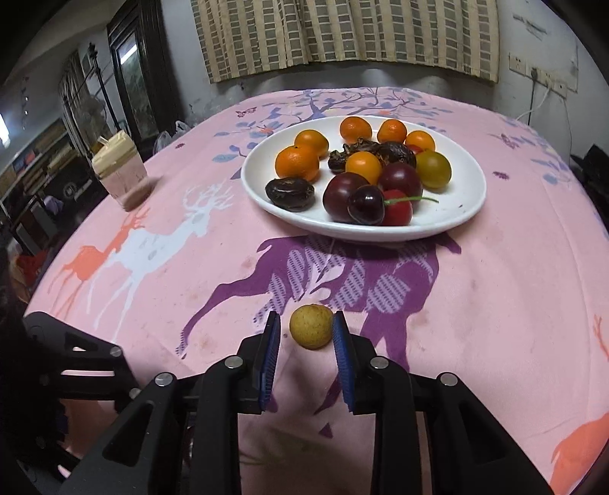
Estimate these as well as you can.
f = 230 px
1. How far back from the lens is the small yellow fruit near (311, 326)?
0.125 m
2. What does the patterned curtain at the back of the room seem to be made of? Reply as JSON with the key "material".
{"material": "fabric"}
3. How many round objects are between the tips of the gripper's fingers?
There is one round object between the fingertips.
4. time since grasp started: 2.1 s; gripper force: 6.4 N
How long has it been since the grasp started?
2.1 s
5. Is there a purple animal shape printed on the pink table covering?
Yes, a purple animal shape is printed on it.
